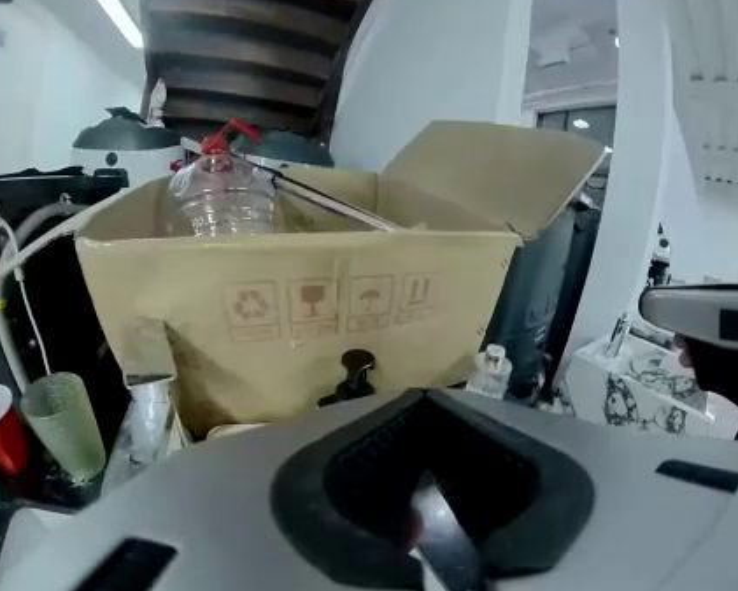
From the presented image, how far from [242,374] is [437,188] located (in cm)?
49.7

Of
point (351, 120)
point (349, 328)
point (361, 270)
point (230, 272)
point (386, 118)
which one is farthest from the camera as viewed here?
point (351, 120)

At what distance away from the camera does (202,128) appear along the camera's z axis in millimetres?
1593

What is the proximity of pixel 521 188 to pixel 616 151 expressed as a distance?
3.420 ft

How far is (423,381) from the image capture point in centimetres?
41.1

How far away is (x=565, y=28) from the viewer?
2734mm

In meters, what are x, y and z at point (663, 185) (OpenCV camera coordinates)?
(1.272, -0.453, 0.645)

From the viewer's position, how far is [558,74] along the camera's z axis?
361.9 centimetres

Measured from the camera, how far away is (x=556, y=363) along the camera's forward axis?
132.4 centimetres

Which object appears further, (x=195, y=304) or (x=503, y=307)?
(x=503, y=307)

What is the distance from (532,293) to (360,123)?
132.5 cm

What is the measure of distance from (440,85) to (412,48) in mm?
373

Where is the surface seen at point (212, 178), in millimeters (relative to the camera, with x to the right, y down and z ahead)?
(-315, -217, 472)

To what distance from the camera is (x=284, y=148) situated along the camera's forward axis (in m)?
1.057

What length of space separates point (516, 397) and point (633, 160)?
4.012 feet

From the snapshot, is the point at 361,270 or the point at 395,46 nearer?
the point at 361,270

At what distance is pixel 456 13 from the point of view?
1.837ft

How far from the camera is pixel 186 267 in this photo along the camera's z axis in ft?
0.740

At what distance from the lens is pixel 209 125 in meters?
1.593

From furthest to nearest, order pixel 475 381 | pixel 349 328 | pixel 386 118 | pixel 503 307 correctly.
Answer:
pixel 386 118 → pixel 503 307 → pixel 475 381 → pixel 349 328

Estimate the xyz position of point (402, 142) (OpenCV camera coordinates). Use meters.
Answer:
(0.112, -0.600, 0.932)

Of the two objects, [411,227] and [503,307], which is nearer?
[411,227]

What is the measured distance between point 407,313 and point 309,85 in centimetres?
195.8
